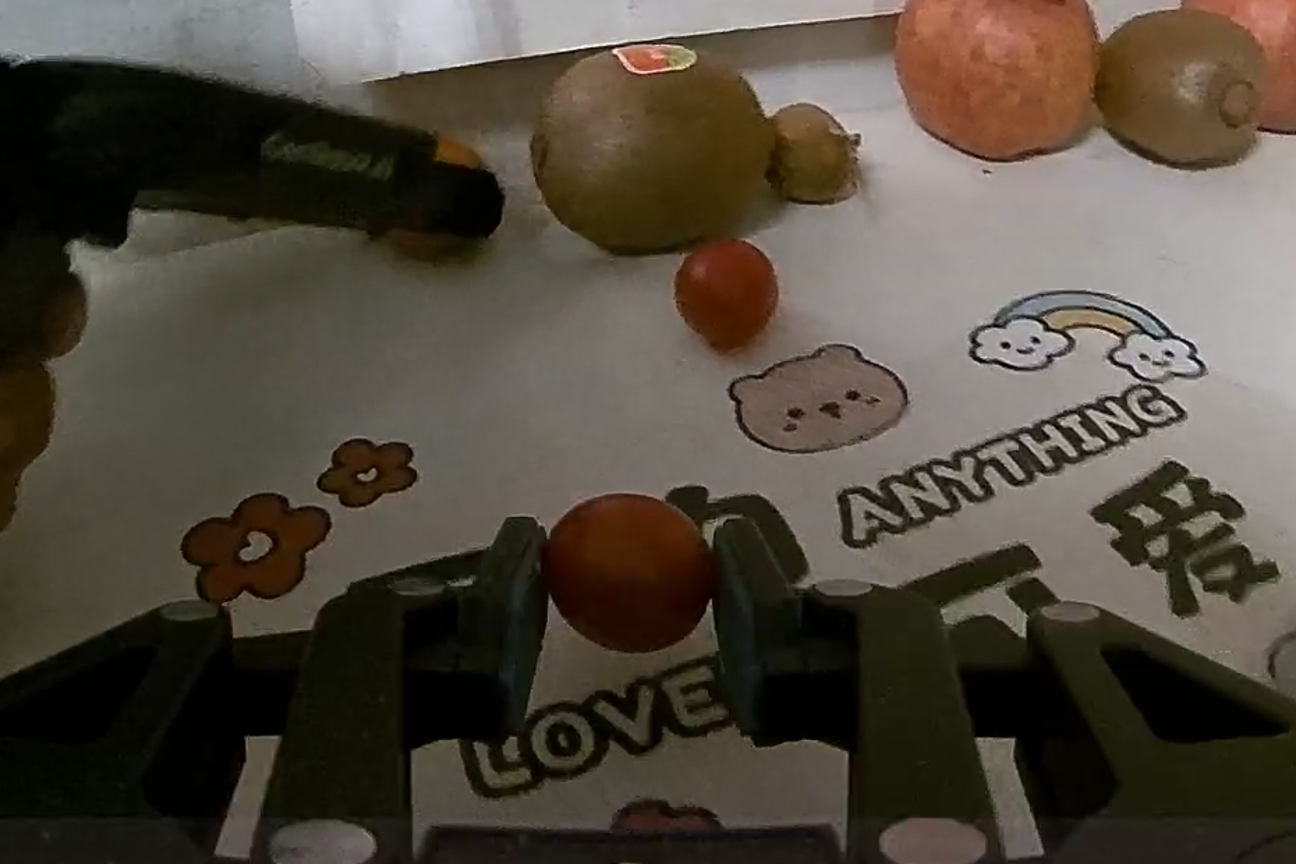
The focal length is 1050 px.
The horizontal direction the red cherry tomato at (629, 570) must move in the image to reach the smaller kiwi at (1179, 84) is right.
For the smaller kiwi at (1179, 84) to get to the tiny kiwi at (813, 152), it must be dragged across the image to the left.
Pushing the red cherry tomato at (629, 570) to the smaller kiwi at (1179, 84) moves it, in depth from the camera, farther
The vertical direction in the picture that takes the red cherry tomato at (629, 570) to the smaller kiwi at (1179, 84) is up.
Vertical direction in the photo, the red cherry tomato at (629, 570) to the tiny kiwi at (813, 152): up.
